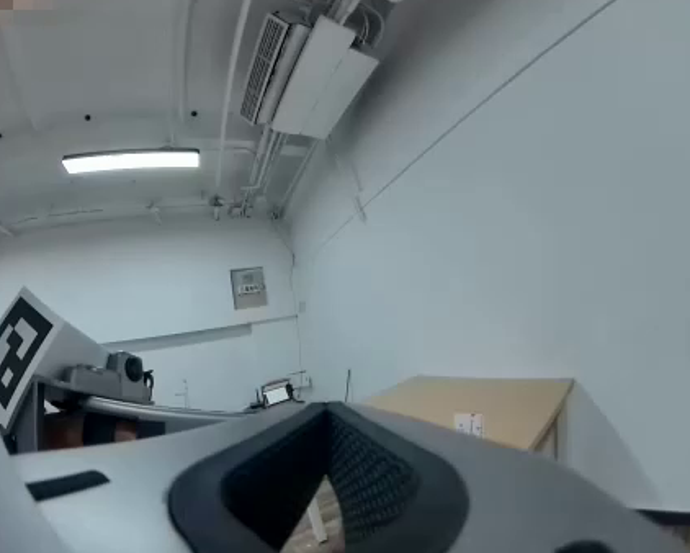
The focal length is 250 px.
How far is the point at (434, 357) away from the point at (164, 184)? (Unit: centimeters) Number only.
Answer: 324.6
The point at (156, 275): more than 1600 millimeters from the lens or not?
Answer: yep
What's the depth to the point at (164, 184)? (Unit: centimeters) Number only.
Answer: 238.2
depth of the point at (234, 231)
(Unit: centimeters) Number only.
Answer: 307.5
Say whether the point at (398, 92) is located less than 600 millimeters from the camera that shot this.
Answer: nope
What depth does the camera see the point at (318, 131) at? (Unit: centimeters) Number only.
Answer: 184.2
